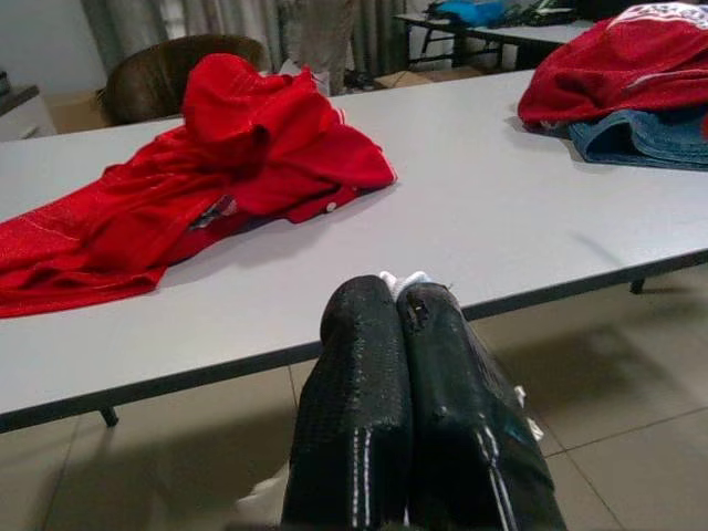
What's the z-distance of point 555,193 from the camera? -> 466 mm
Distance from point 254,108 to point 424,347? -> 393 mm
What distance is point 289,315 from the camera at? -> 328 mm
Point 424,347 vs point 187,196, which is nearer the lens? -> Point 424,347
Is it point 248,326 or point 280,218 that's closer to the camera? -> Point 248,326
